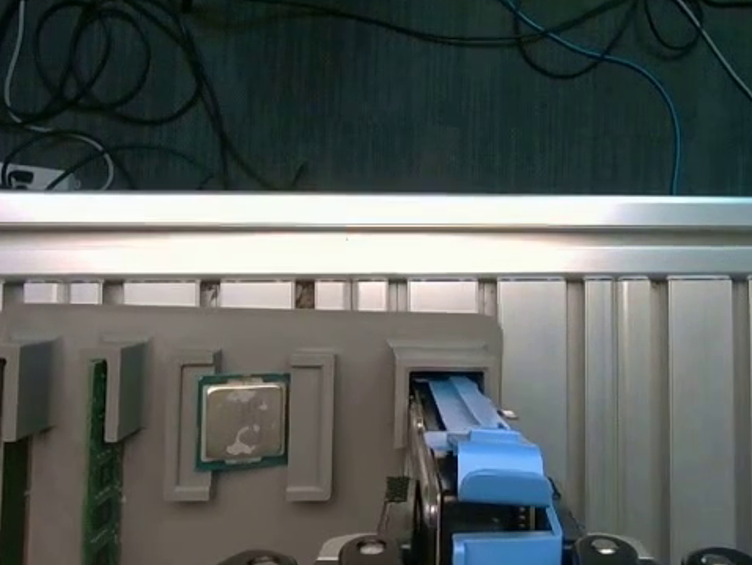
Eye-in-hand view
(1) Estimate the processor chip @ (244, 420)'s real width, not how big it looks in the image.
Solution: I'd put it at 3.3cm.
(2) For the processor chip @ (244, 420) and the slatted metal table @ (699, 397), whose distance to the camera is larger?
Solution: The slatted metal table is further away.
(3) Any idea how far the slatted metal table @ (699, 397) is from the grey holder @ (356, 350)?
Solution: About 15.9cm, straight-line.
